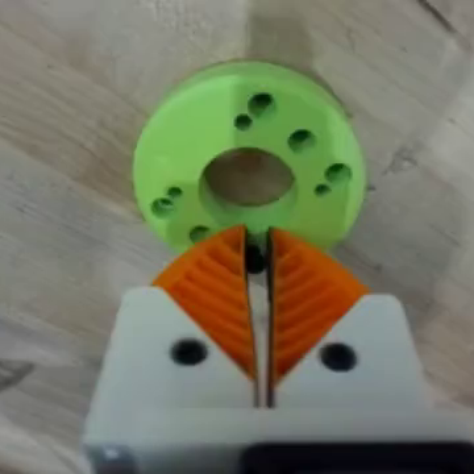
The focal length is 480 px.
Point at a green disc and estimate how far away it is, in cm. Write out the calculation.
Location: (249, 104)
Edge pixels: (134, 157), (361, 153)
Size in the image = √((361 − 134)² + (157 − 153)²) = 227 px
Physical size ≈ 8.6 cm
Depth = focal length × physical size / size in the image = 480 × 8.6 / 227 = 18.2 cm
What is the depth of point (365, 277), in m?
0.241
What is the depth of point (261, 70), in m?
0.170
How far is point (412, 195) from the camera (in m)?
0.215
